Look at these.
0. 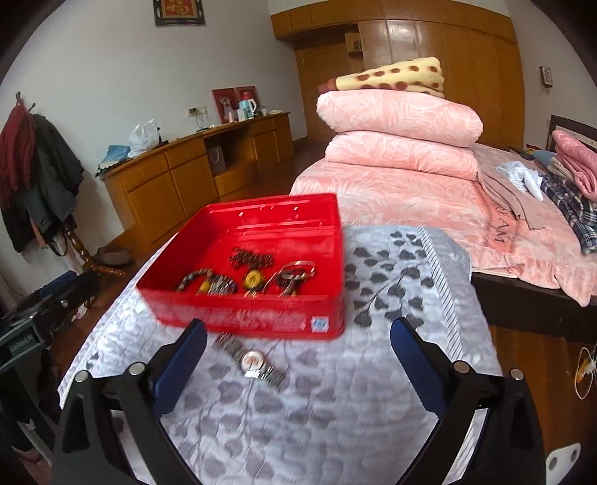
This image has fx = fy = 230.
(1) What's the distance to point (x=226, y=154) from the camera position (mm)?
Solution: 2239
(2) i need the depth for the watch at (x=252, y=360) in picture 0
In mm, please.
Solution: 214
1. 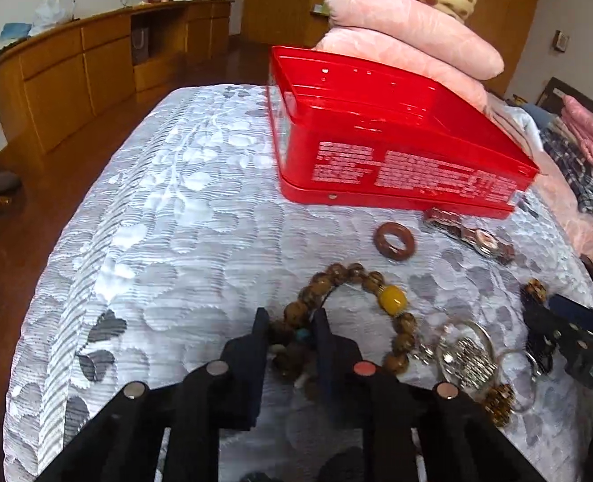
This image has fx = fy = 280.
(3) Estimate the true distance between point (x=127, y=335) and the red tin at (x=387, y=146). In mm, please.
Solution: 178
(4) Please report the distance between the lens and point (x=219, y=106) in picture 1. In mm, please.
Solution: 277
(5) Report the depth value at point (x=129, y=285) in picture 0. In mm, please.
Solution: 350
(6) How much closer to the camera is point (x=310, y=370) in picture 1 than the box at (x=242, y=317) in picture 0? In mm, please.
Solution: 106
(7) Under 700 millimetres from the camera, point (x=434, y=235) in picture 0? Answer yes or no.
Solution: Yes
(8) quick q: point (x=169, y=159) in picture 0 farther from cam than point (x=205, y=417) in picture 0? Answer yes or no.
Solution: Yes
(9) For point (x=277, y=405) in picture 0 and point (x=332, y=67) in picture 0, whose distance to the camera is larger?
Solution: point (x=332, y=67) in picture 0
